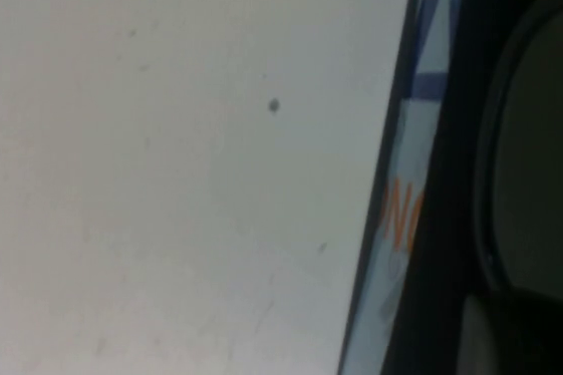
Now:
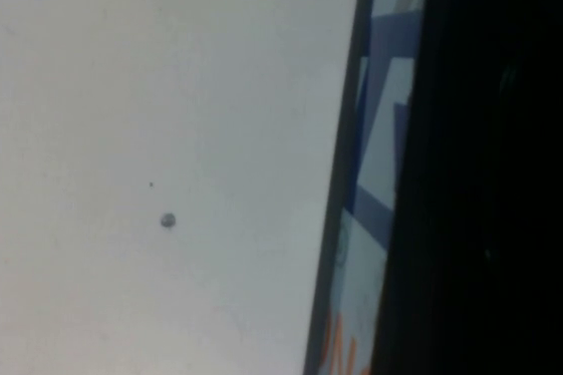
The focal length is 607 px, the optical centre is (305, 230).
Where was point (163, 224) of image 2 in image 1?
[270, 108]
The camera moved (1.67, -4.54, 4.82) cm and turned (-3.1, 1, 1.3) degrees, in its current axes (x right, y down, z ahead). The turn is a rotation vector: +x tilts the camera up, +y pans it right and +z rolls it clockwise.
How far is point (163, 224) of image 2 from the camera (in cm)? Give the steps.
In image 1: (270, 108)
Lens distortion: small
Without the rotation = (270, 108) rotated by (3.1, -1, -1.3) degrees = (256, 74)
Parallax in y = 74 − 224 = -150 px
Pixels from centre = 74 − 230 = -156 px
Depth = (focal length × move down − pixels from centre × move ahead) ÷ parallax = (607 × (-4.54) − (-156) × 4.82) ÷ (-150) = (-2755.78 − (-751.92)) ÷ (-150) = -2003.86 ÷ (-150) = 13.4 cm
